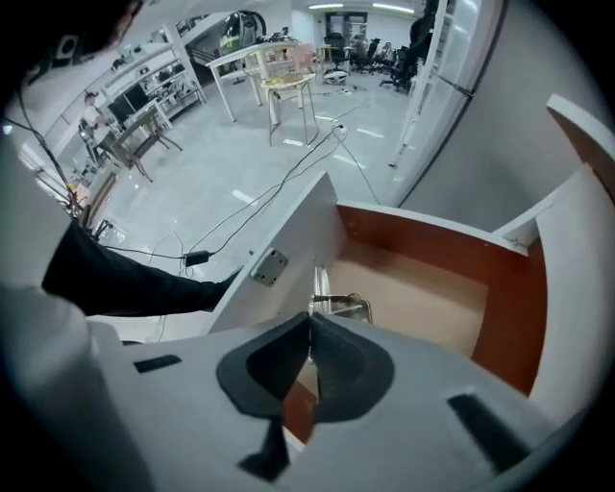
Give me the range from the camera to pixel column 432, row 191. 44.5 centimeters
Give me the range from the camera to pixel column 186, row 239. 82.7 centimeters
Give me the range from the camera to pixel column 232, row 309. 14.5 centimeters
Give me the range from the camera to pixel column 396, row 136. 108.8 centimeters
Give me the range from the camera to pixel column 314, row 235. 20.7 centimeters
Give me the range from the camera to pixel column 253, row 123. 133.0 centimeters
